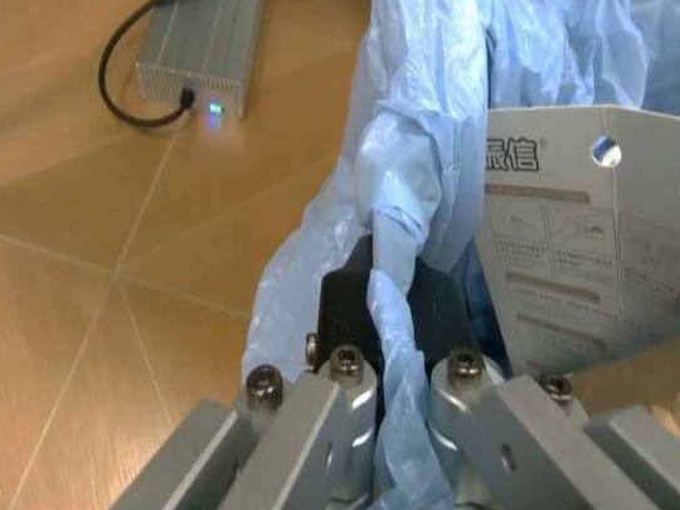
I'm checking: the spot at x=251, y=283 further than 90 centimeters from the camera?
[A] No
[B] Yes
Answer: [A]
